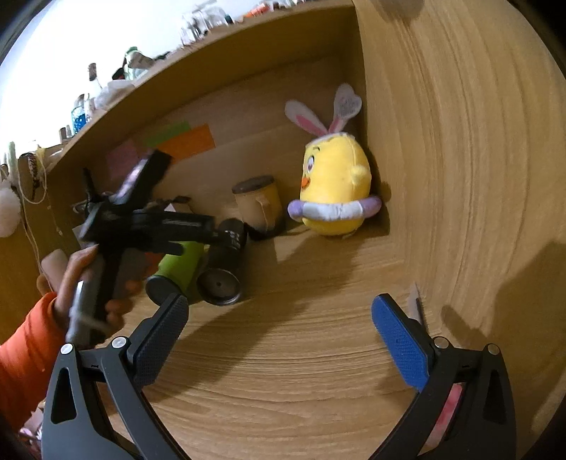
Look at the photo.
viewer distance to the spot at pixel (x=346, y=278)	279 mm
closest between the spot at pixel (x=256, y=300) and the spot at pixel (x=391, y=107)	the spot at pixel (x=391, y=107)
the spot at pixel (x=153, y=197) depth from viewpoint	538 mm
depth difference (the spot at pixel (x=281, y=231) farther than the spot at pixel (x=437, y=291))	292 mm
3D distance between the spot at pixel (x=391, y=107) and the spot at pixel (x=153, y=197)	593 mm
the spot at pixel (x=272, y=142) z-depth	445 mm
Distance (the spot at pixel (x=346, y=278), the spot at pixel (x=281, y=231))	211 mm
